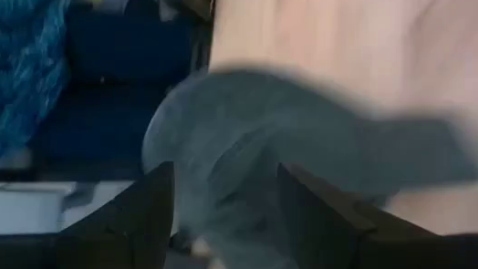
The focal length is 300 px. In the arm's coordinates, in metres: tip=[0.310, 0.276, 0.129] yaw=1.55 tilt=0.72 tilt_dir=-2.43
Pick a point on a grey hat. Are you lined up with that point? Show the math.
Grey hat: pixel (275, 131)
Where the gripper would land, going straight down: (304, 171)
Gap right in the picture ~ -0.009 m
Gap up in the picture ~ 0.026 m
Picture right, in the arm's axes = (cos(yaw), sin(yaw)) = (cos(1.55), sin(1.55)) = (0.021, 1.000)
Picture up, in the arm's axes = (-sin(yaw), cos(yaw)) = (-1.000, 0.021)
Move = gap right * picture right + gap up * picture up = -0.009 * (0.021, 1.000) + 0.026 * (-1.000, 0.021) = (-0.026, -0.008) m
New position = tip + move = (0.310, 0.276) + (-0.026, -0.008) = (0.284, 0.268) m
Distance to move = sqrt((-0.026)**2 + (-0.008)**2) = 0.027 m
Lined up (within 0.02 m)? 0.027 >= 0.02, so no
